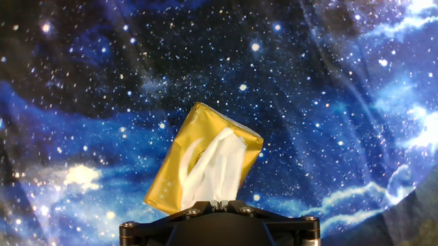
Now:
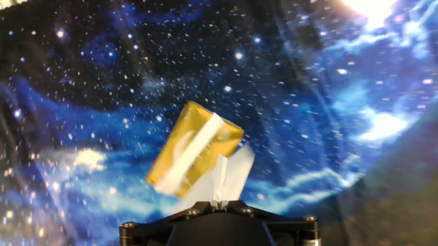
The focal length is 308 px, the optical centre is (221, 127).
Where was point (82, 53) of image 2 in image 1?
[71, 50]
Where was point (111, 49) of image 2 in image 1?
[105, 44]
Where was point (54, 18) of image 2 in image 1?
[39, 9]
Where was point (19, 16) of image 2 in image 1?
out of view
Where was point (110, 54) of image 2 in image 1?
[103, 50]
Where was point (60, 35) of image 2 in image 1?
[46, 29]
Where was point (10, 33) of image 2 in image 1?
out of view
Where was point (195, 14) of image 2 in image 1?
out of view
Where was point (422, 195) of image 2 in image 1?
out of view
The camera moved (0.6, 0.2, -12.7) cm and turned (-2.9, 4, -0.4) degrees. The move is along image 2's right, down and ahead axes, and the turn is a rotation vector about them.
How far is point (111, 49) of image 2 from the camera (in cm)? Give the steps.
In image 1: (105, 44)
Lens distortion: small
Corrected for the turn = (105, 44) rotated by (2.9, -4, 0.4) degrees = (78, 23)
Parallax in x = 78 − 111 = -33 px
Pixels from centre = 78 − 221 = -143 px
Depth = (focal length × move right − pixels from centre × move ahead) ÷ parallax = (308 × 0.6 − (-143) × (-12.7)) ÷ (-33) = (184.8 − 1816.1) ÷ (-33) = -1631.3 ÷ (-33) = 49.4 cm
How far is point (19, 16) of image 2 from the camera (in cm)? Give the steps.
In image 1: out of view, so can't triangulate
Depth by eye ≈ 48.8 cm
